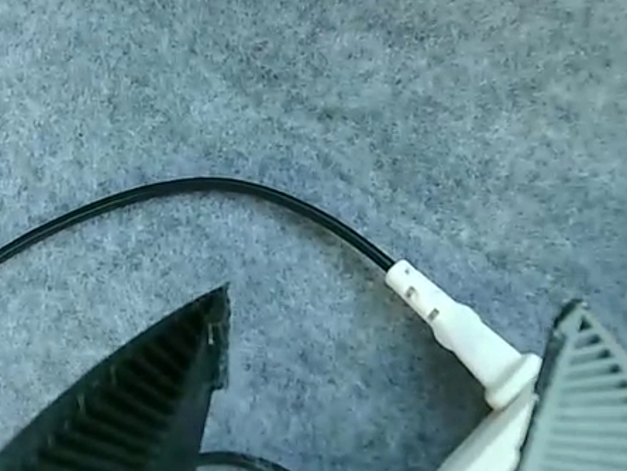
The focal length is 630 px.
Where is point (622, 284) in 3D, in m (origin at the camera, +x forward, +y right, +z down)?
(0.159, 0.073, 0.011)

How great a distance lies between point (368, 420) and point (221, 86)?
3.89 inches

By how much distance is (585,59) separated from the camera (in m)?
0.16

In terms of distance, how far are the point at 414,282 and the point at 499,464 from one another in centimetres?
4.2

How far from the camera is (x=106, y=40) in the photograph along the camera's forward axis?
0.18 metres

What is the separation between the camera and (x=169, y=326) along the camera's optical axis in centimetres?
11.4

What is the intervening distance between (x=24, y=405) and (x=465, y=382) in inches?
4.94

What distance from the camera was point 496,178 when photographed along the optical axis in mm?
165

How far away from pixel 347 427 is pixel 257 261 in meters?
0.05

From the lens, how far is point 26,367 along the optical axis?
0.18m

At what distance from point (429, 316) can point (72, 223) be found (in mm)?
105

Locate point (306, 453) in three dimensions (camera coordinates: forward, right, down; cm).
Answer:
(16.9, -0.2, 5.7)

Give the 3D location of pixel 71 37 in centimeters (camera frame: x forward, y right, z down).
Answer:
(18.7, -7.3, -6.0)

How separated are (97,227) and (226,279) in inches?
1.67

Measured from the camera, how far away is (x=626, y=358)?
108 millimetres

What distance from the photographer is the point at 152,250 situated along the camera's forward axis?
0.18 meters

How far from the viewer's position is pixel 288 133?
6.85 inches

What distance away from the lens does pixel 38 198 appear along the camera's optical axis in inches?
7.33
